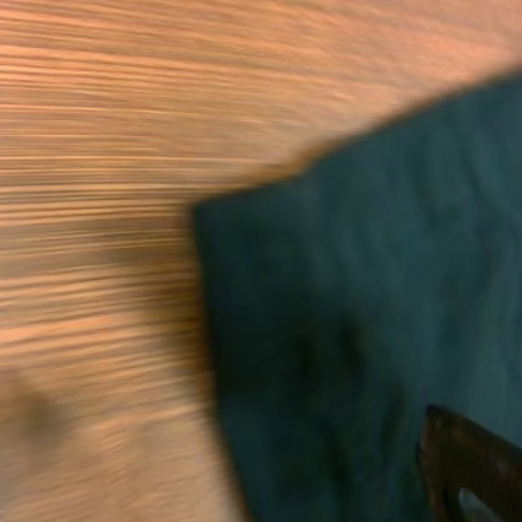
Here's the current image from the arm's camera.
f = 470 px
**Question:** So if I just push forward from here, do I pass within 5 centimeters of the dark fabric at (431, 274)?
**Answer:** no

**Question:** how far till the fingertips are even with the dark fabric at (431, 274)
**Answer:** 0.101 meters

